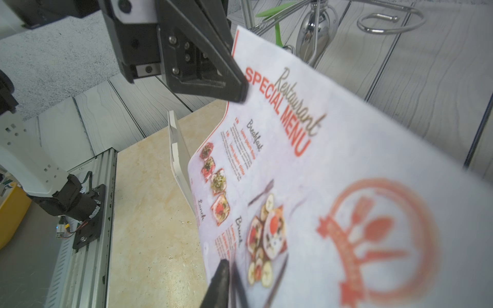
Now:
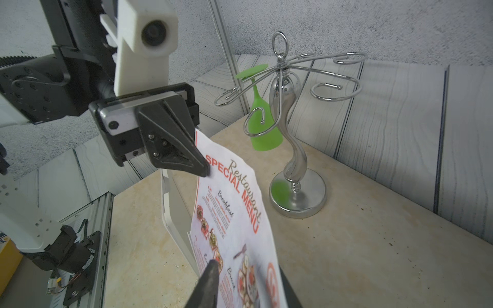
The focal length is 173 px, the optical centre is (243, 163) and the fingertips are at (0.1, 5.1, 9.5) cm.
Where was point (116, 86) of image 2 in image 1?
out of view
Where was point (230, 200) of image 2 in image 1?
[263, 129]
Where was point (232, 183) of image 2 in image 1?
[272, 105]
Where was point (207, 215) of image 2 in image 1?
[218, 152]
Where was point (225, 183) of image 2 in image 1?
[262, 107]
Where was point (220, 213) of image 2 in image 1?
[243, 149]
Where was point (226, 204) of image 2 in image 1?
[256, 136]
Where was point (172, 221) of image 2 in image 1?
[182, 171]
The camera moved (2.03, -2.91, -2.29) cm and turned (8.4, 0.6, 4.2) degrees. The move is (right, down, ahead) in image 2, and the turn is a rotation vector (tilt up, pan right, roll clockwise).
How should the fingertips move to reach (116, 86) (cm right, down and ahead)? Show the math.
Same point in image 1: out of view, so can't triangulate
Depth by eye ≈ 15.2 cm
Right of the camera ≈ -11.2 cm
Down from the camera ≈ -6.4 cm
From the fingertips = (right, down, depth) − fingertips = (-11.2, -6.4, 15.2) − (0.1, 5.1, 9.5) = (-11.3, -11.5, 5.7) cm
Between the fingers? no
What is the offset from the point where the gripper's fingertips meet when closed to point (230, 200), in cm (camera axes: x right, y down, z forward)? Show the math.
Same point in image 1: (263, 129)
Lens distortion: small, but non-square pixels can throw off triangulation
Depth by eye ≈ 12.5 cm
Right of the camera ≈ -0.9 cm
Down from the camera ≈ 2.5 cm
From the fingertips = (right, down, depth) − fingertips = (-0.9, 2.5, 12.5) − (0.1, 5.1, 9.5) = (-1.0, -2.6, 3.0) cm
Between the fingers? no
